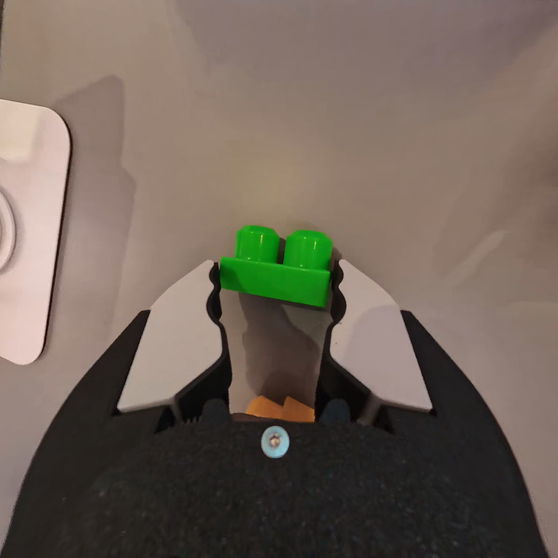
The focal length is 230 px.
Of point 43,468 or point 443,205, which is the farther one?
point 443,205

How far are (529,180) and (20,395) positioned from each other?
0.431 m

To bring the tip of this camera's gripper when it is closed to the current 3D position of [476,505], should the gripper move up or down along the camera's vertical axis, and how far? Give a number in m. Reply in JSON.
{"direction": "down", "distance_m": 0.052}

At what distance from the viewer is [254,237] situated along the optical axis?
134 millimetres

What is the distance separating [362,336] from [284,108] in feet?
0.498

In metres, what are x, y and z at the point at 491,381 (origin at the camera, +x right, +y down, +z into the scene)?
(0.124, 0.060, 0.136)

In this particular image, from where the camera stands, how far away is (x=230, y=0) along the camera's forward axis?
15.5 cm

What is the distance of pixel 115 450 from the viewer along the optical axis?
0.051 m

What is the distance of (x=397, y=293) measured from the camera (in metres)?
0.145

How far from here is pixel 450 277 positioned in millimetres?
138

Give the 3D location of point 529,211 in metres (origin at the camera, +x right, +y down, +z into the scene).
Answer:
(0.136, -0.037, 0.127)

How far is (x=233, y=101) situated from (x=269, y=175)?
5.7 cm

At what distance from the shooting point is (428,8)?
0.428 feet

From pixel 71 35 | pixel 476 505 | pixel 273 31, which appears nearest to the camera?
pixel 476 505

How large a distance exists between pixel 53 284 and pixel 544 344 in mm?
357

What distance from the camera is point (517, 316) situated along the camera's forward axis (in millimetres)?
132

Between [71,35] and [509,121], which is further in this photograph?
[71,35]

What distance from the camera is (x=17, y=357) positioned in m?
0.218

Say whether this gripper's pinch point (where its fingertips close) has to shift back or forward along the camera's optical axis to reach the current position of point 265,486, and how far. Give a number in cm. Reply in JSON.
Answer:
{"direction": "back", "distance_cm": 10.0}

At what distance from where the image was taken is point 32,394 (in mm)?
223

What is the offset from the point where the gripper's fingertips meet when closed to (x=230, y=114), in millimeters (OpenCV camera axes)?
(-33, -104, 18)

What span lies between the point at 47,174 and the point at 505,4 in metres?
0.325

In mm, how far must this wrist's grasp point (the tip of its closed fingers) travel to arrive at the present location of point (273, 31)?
149

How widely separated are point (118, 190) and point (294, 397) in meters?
0.208

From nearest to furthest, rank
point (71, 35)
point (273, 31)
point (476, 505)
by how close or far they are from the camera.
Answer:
point (476, 505), point (273, 31), point (71, 35)

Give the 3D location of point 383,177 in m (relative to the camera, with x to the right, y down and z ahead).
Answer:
(0.063, -0.062, 0.142)
